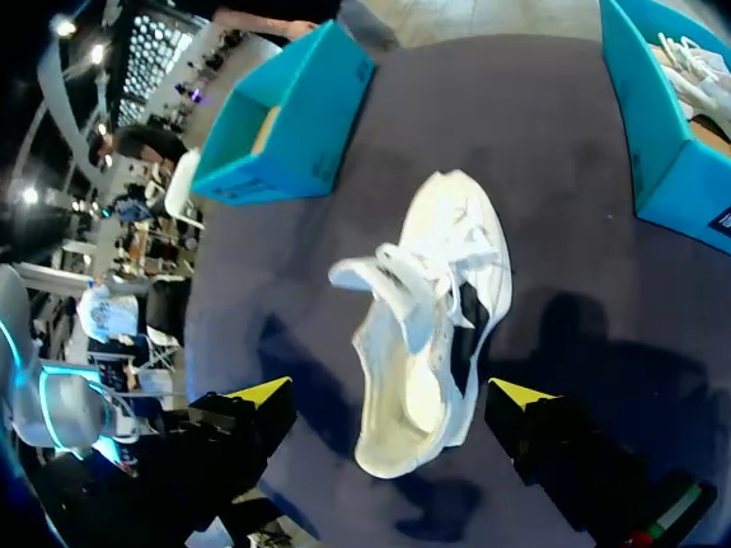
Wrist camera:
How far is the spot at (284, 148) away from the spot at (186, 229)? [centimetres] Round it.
308 cm
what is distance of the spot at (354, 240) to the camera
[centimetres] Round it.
36 cm
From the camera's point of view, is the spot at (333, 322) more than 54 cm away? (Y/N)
N
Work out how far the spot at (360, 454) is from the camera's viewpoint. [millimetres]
175 mm
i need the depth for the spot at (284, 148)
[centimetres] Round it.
32 cm
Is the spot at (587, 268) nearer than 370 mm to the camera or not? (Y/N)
Y
